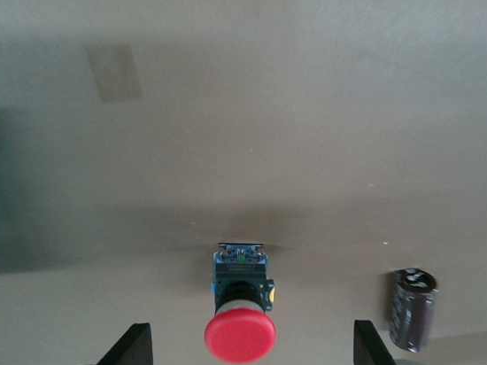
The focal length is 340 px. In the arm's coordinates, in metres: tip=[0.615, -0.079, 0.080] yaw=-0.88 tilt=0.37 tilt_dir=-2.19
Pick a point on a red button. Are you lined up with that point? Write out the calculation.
Red button: pixel (240, 334)
Going straight down, the gripper lands at: (248, 233)
Offset right in the image ≈ -0.008 m
Offset up in the image ≈ -0.019 m
Image right, in the arm's axes = (cos(yaw), sin(yaw)) = (cos(-0.88), sin(-0.88)) = (0.637, -0.771)
Image up, in the arm's axes = (-sin(yaw), cos(yaw)) = (0.771, 0.637)
Move = offset right * image right + offset up * image up = -0.008 * (0.637, -0.771) + (-0.019) * (0.771, 0.637) = (-0.020, -0.006) m
New position = tip + move = (0.615, -0.079) + (-0.020, -0.006) = (0.595, -0.085) m
Length of the move = sqrt((-0.020)^2 + (-0.006)^2) = 0.021 m
Lined up (within 0.02 m)? 0.021 >= 0.02, so no
